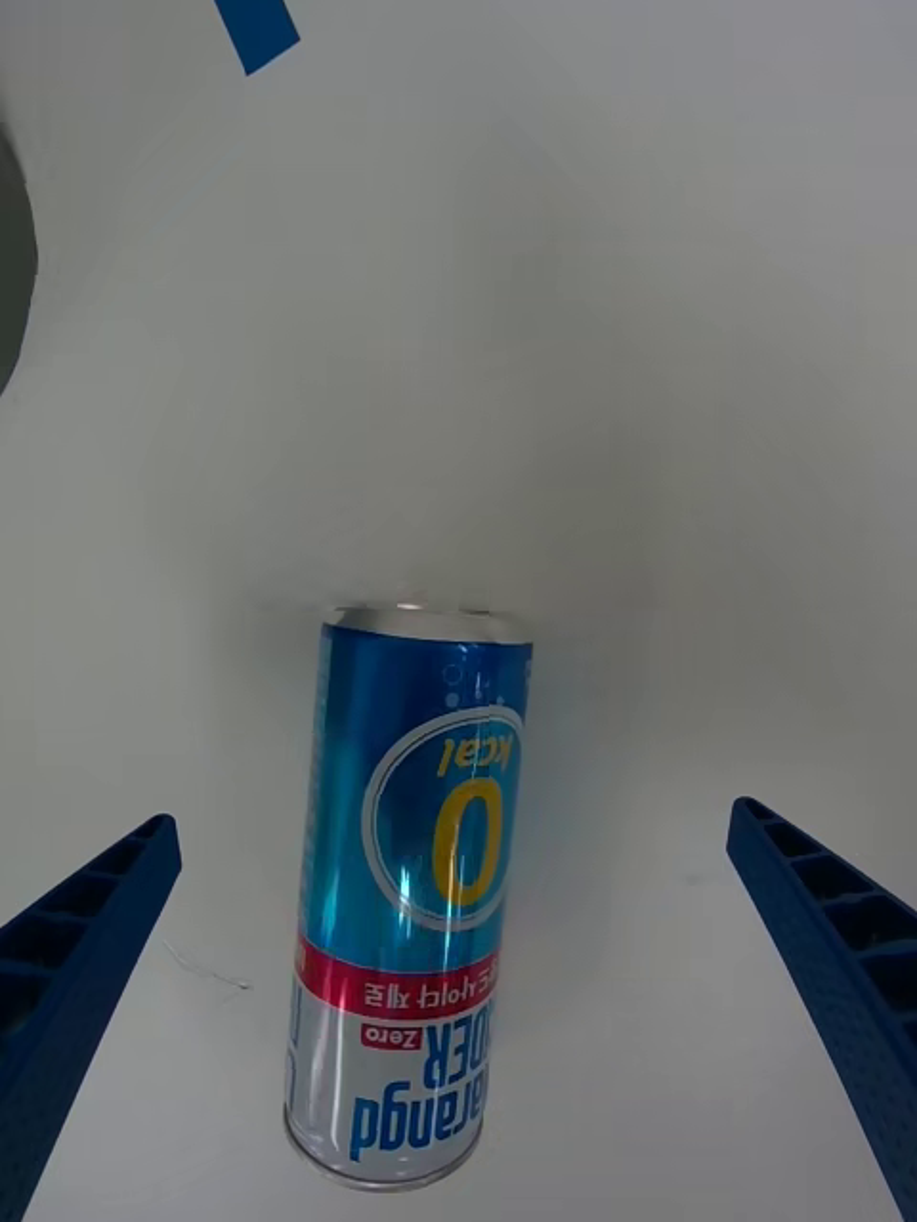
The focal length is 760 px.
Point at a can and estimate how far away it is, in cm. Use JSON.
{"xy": [419, 745], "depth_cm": 16.3}
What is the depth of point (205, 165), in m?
0.225
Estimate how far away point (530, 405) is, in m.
0.206
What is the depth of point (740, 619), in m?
0.195
